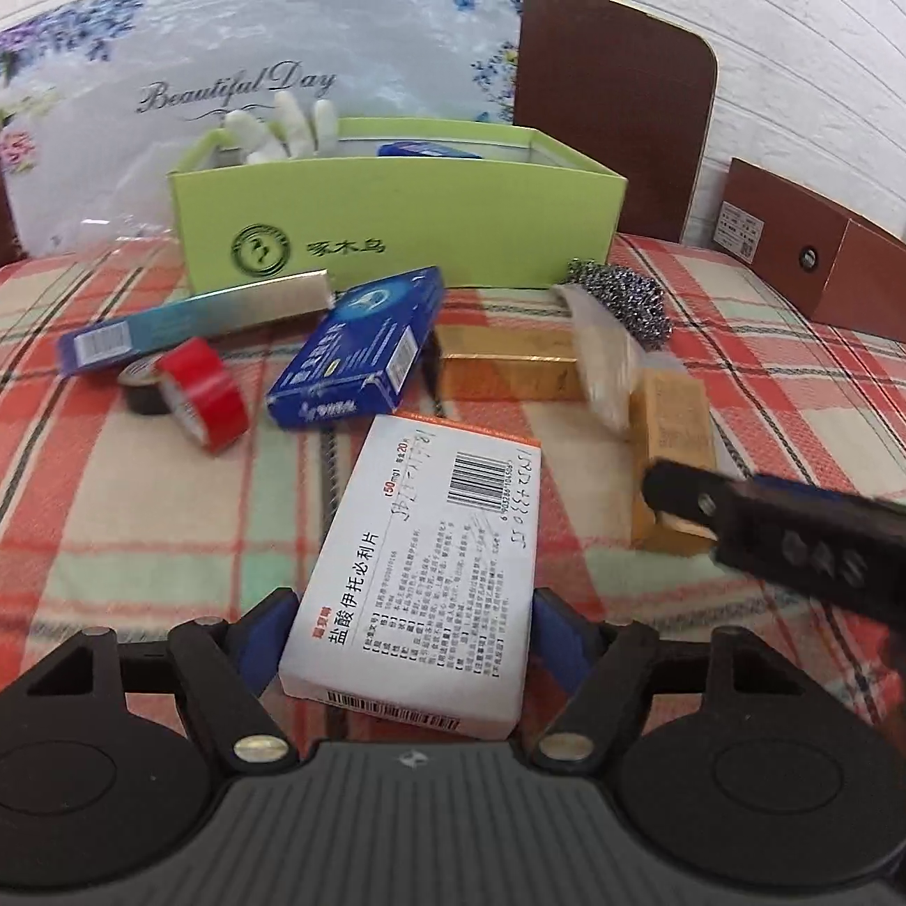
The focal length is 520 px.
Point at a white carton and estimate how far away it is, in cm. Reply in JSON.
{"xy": [413, 617], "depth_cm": 13.4}
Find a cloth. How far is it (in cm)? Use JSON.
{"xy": [26, 511], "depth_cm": 17.8}
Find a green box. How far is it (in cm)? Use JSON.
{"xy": [507, 218], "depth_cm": 28.5}
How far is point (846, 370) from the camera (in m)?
0.314
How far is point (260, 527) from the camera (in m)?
0.182
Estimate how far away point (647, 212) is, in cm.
44.0
